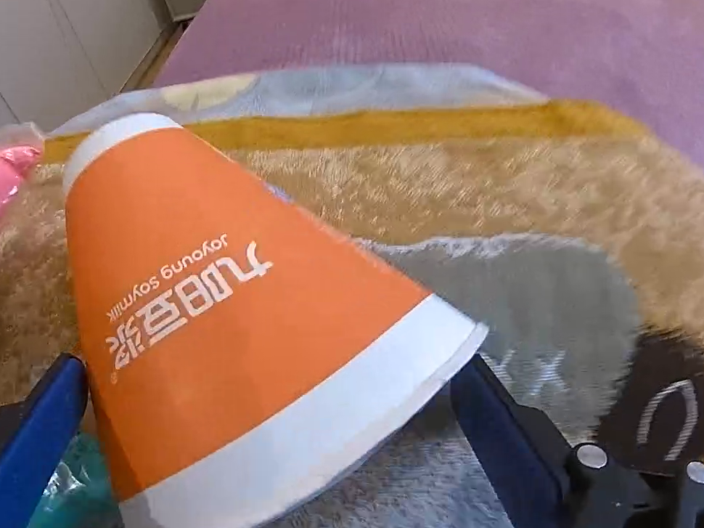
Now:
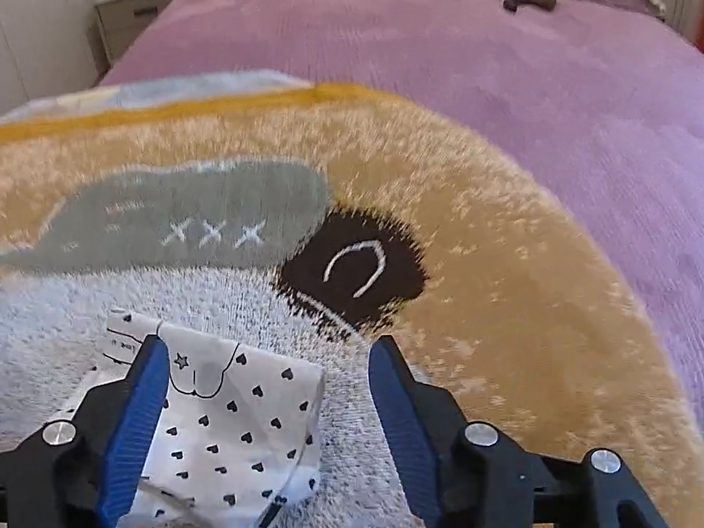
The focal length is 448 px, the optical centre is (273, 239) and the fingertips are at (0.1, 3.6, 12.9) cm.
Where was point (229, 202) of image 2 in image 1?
[513, 316]
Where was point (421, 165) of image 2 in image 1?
out of view
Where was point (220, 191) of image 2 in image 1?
[495, 294]
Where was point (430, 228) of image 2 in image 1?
out of view
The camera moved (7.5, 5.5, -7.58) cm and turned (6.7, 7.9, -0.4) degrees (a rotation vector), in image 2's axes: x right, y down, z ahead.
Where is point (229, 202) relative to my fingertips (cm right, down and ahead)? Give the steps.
Match in image 1: (513, 316)
Lens distortion: too large to triangulate
Estimated depth ≈ 20.1 cm
Right of the camera = (x − centre x) × depth / focal length = (229 − 273) × 20.1 / 448 = -2.0 cm
Down from the camera = (y − centre y) × depth / focal length = (202 − 239) × 20.1 / 448 = -1.7 cm
Offset = (right, down, depth) − fingertips = (-2.0, -1.7, 20.1) − (0.1, 3.6, 12.9) = (-2.1, -5.3, 7.2) cm
Between the fingers? no
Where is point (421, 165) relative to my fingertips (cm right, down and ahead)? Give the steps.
Match in image 1: out of view, so can't triangulate
Estimated depth ≈ 19.8 cm
Right of the camera ≈ 6.9 cm
Down from the camera ≈ -3.5 cm
Offset = (right, down, depth) − fingertips = (6.9, -3.5, 19.8) − (0.1, 3.6, 12.9) = (6.8, -7.1, 6.9) cm
Between the fingers? no
